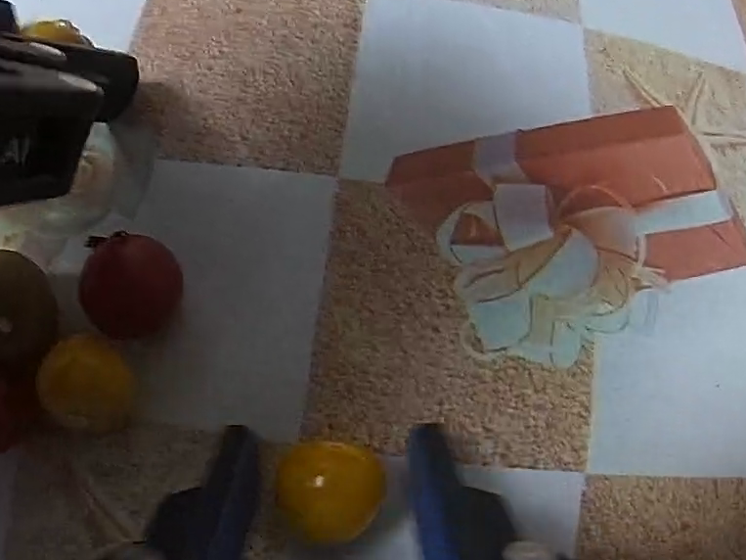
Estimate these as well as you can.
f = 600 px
A person faces the camera. To push the bright yellow fruit at pixel 86,387 toward the glossy yellow tomato at pixel 330,489, which way should they slide it, their left or right?
Answer:
Left
If someone pokes the right side of the glossy yellow tomato at pixel 330,489 from the camera's perspective, does it slide closer or farther with respect to the bright yellow fruit at pixel 86,387?
Answer:
Closer
